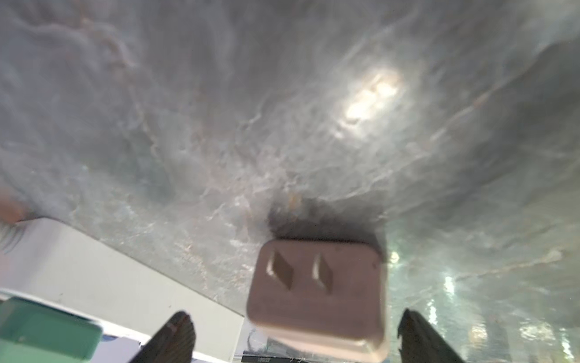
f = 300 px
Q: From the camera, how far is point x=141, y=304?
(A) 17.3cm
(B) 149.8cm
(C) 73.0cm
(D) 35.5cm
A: A
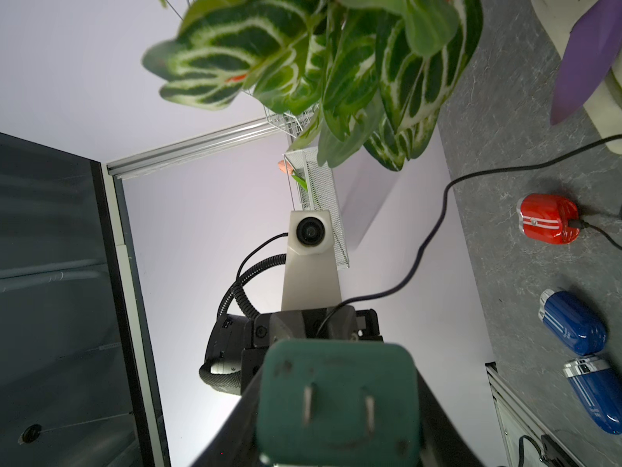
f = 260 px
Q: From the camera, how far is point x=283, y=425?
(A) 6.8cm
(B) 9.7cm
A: A
